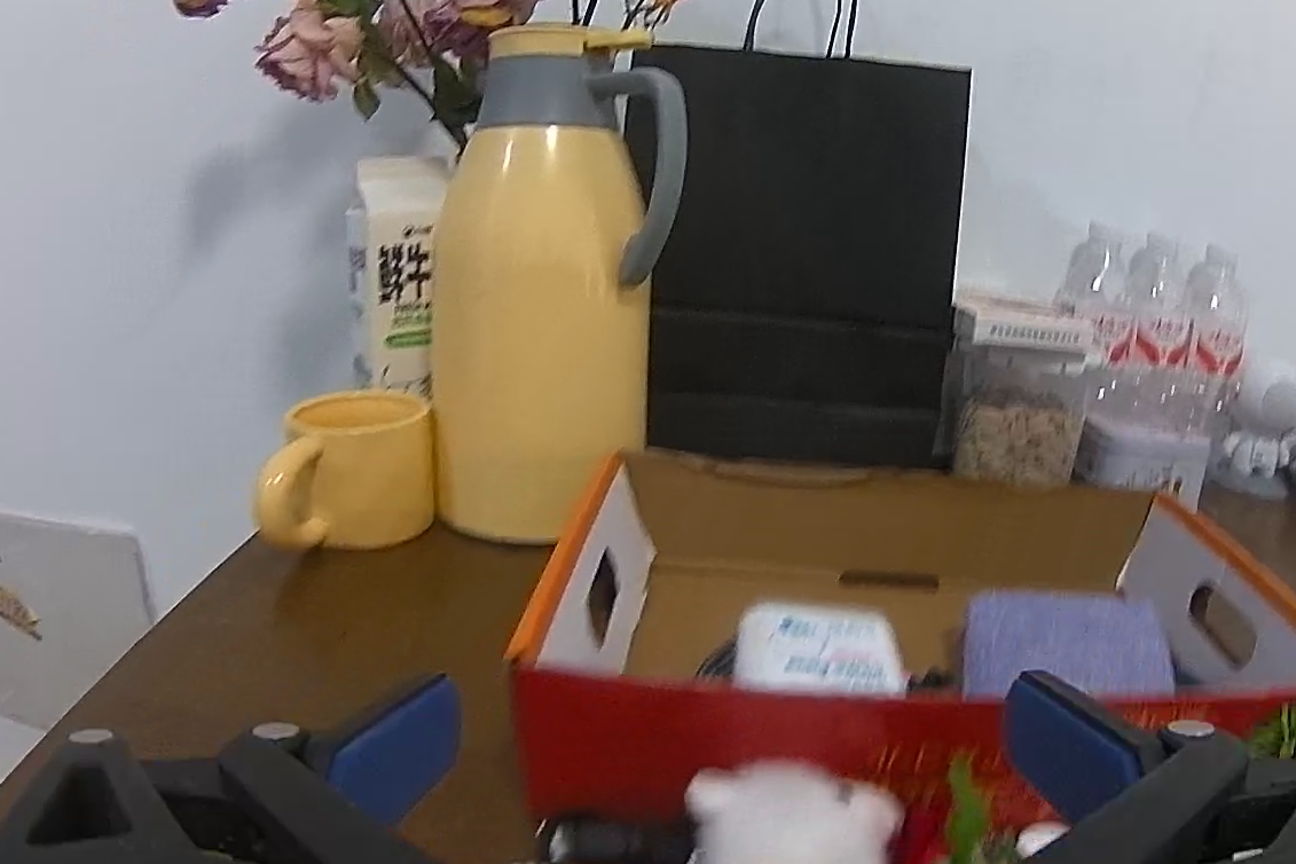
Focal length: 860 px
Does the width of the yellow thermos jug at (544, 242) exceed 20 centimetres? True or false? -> false
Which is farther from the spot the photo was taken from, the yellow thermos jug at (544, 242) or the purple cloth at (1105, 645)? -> yellow thermos jug
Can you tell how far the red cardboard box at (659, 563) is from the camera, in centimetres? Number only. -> 49.1
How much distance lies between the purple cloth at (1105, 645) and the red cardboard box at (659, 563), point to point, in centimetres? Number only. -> 25.1
